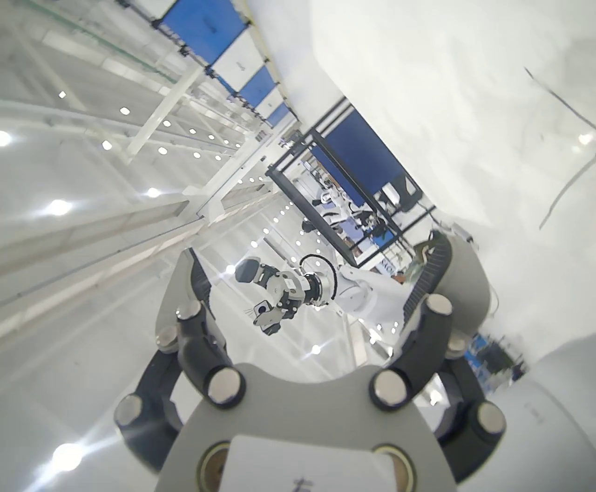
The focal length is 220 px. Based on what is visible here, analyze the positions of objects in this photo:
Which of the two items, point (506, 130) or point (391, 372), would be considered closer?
point (391, 372)

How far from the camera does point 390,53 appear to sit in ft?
1.077

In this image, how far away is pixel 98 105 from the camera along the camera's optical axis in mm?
3356

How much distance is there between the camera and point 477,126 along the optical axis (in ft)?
0.939

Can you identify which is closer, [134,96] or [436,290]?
[436,290]

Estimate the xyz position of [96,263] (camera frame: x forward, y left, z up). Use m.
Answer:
(3.402, 3.298, -0.459)

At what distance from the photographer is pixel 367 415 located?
5.3 cm

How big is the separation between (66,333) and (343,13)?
4.833 m

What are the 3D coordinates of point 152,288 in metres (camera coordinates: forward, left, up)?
(4.144, 2.814, -1.015)

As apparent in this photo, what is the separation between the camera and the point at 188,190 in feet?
15.754

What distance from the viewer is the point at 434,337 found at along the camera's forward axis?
2.82 inches

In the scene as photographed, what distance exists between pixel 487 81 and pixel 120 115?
204.38 inches

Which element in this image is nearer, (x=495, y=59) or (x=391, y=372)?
(x=391, y=372)

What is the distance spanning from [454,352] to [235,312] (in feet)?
15.135

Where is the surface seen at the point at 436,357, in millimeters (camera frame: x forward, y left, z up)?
(68, -43, -38)

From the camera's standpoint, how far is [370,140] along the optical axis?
5.228 feet

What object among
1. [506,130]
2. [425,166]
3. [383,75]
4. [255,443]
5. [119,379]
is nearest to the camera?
[255,443]

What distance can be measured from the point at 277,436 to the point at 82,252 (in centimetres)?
488.9

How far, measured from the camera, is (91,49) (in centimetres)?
306.5

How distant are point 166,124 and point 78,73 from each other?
165.3 cm

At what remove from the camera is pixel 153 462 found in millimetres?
57

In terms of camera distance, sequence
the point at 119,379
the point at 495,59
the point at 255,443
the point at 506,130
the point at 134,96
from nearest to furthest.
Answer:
the point at 255,443 → the point at 495,59 → the point at 506,130 → the point at 119,379 → the point at 134,96

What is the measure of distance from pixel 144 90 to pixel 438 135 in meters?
5.715
